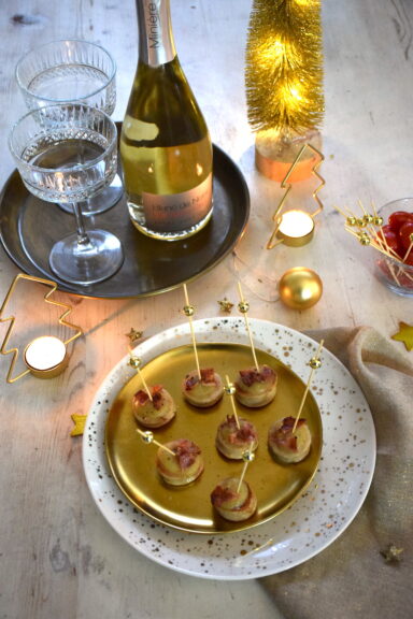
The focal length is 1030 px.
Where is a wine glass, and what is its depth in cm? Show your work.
Pixel: (71, 178)
Opposite edges: (54, 105), (93, 282)
Size in the image = √((93 − 54)² + (282 − 105)²) = 181 px
Real size ≈ 15.6 cm
Distance from the camera = focal length × real size / size in the image = 1030 × 15.6 / 181 = 88.8 cm
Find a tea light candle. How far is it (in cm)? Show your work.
Pixel: (45, 357)
Opposite edges: (34, 375), (57, 337)
Size in the image = √((57 − 34)² + (375 − 337)²) = 44 px
Real size ≈ 3.6 cm
Distance from the camera = focal length × real size / size in the image = 1030 × 3.6 / 44 = 84.3 cm
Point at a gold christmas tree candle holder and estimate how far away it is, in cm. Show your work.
Pixel: (297, 217)
Opposite edges: (286, 244), (314, 147)
Size in the image = √((314 − 286)² + (244 − 147)²) = 101 px
Real size ≈ 9.0 cm
Distance from the camera = focal length × real size / size in the image = 1030 × 9.0 / 101 = 91.8 cm
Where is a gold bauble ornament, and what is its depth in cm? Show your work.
Pixel: (300, 288)
Opposite edges: (279, 290), (322, 285)
Size in the image = √((322 − 279)² + (290 − 285)²) = 43 px
Real size ≈ 3.6 cm
Distance from the camera = focal length × real size / size in the image = 1030 × 3.6 / 43 = 86.2 cm
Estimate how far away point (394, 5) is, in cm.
117.0
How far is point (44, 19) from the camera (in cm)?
118.7
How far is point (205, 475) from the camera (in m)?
0.771
